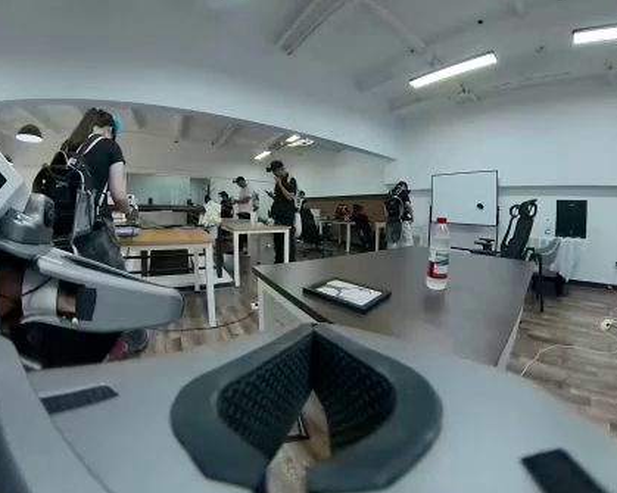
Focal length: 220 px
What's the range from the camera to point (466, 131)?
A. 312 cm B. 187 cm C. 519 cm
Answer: A. 312 cm
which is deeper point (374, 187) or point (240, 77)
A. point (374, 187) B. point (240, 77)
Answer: A. point (374, 187)
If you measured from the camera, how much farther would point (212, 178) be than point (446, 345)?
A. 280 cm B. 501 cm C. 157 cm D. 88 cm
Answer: B. 501 cm
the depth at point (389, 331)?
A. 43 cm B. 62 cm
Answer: A. 43 cm
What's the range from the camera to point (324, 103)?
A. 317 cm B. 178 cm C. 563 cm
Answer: A. 317 cm
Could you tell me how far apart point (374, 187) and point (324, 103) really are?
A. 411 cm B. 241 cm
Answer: B. 241 cm
